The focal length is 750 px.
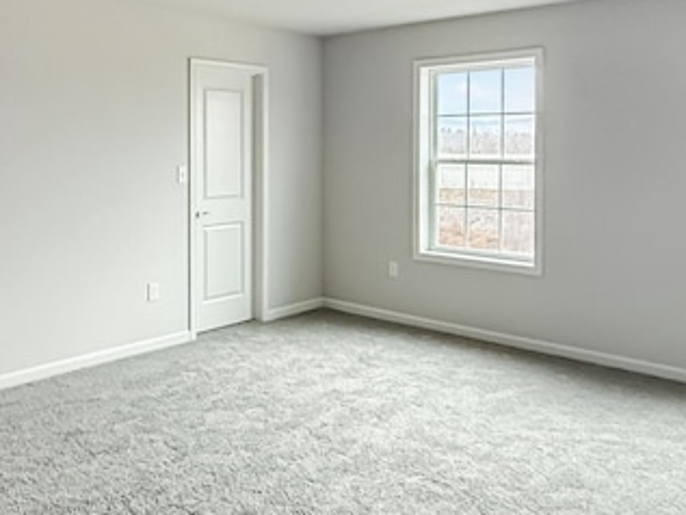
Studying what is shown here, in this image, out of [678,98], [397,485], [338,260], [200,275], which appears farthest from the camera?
[338,260]

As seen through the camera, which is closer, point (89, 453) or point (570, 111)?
point (89, 453)

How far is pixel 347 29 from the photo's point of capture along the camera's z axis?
6.05m

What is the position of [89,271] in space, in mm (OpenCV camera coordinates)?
(-1637, 89, 4735)

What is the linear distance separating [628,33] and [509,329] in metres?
2.16

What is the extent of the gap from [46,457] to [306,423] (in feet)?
4.23

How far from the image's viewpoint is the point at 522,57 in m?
5.37

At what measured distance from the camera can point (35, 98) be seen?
4.31 m

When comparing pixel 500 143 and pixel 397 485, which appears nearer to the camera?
pixel 397 485

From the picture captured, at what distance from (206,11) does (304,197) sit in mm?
1863

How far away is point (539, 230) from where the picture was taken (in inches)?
212

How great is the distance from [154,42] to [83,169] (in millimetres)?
1061

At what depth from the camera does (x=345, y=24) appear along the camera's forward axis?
5844 millimetres

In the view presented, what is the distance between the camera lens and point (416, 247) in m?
6.04

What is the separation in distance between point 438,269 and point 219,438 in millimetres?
2747

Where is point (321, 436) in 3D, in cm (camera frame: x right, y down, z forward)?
(-12, 88, 378)

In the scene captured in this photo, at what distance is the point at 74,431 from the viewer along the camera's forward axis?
12.1ft

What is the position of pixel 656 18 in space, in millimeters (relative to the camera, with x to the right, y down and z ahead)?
(1918, -1482, 4758)

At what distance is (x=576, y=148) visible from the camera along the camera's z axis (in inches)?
204

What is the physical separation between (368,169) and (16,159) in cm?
295

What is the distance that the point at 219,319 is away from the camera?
5.82 metres

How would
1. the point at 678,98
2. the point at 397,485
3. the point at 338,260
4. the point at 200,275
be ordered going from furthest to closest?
the point at 338,260, the point at 200,275, the point at 678,98, the point at 397,485
